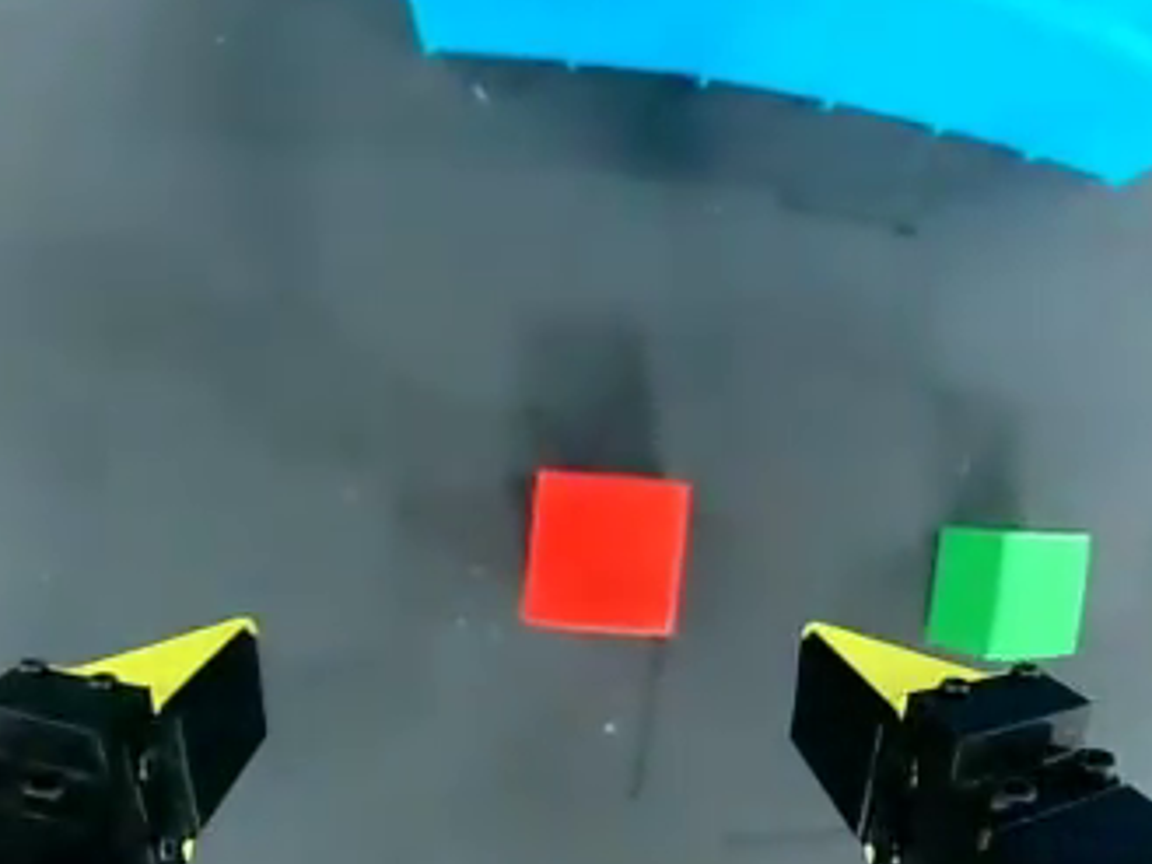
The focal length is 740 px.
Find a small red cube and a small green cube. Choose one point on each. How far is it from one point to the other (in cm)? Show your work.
Small red cube: at (611, 536), depth ≈ 13.6 cm
Small green cube: at (1006, 589), depth ≈ 13.5 cm
Difference in the image plane ≈ 9.4 cm
Depth difference = 13.6 - 13.5 = 0.1 cm
Straight-line distance = sqrt(difference in the image plane^2 + depth difference^2) = sqrt(9.4^2 + 0.1^2) = 9.4 cm
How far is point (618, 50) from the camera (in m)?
0.17
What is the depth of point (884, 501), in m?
0.17
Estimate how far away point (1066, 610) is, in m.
0.13
